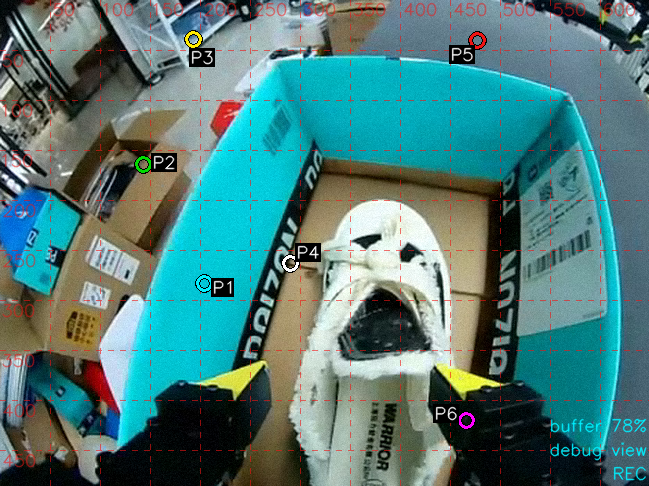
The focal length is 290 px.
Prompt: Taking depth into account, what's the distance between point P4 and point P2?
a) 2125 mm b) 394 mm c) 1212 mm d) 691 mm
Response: c

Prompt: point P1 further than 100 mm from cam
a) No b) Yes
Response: b

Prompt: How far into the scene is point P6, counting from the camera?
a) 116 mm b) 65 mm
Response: b

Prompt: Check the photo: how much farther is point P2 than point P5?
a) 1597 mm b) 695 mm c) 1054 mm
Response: b

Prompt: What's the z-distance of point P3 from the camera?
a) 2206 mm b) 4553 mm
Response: a

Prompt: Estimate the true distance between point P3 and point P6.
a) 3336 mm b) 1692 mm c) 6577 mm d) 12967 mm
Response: a

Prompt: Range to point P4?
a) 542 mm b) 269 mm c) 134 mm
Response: b

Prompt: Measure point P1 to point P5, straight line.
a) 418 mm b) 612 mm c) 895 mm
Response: b

